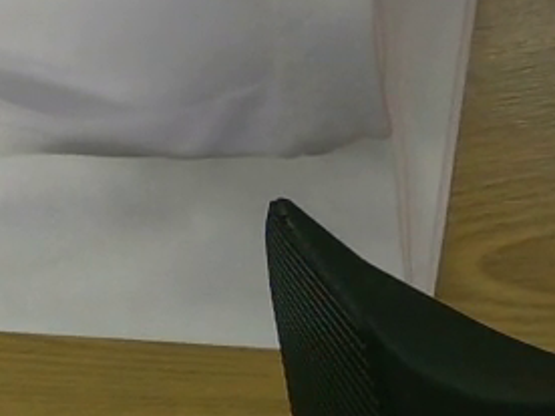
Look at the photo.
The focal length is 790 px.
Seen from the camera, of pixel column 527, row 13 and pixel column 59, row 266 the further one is pixel column 59, row 266.
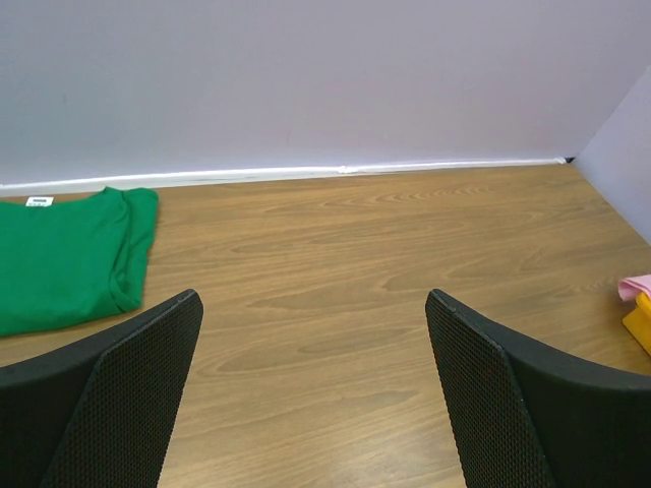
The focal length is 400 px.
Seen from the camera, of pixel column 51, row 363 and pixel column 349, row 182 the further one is pixel column 349, row 182.
